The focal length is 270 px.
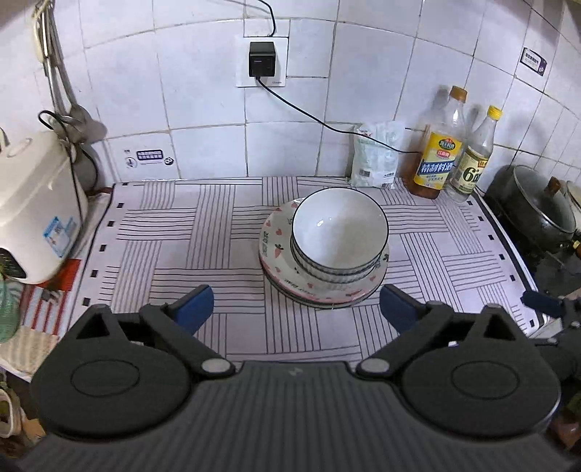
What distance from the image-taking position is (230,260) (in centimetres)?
42.8

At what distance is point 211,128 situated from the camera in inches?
18.87

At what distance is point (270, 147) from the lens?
53.1 cm

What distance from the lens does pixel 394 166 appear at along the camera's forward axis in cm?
53.2

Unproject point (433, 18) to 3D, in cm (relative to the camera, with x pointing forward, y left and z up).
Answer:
(33.1, -25.3, 37.3)

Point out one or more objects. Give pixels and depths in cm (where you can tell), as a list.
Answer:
- white rice cooker (36, 207)
- bench (203, 232): 46.2 cm
- heart-patterned plate (275, 250): 41.4 cm
- black charger (260, 59): 32.5 cm

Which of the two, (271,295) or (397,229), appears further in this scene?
(397,229)

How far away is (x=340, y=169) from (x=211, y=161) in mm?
282

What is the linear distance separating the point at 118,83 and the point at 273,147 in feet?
1.127

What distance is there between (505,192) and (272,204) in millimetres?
620

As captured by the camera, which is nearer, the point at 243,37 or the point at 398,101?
the point at 243,37

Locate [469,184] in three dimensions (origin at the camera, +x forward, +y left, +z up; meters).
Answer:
(0.531, -0.414, 0.092)

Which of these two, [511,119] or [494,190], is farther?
[494,190]

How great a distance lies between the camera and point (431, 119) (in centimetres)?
50.3

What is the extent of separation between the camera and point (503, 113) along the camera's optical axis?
48.1 cm

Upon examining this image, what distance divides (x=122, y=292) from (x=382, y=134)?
1.824 ft

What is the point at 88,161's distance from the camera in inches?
18.16

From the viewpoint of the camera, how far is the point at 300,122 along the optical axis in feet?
1.626
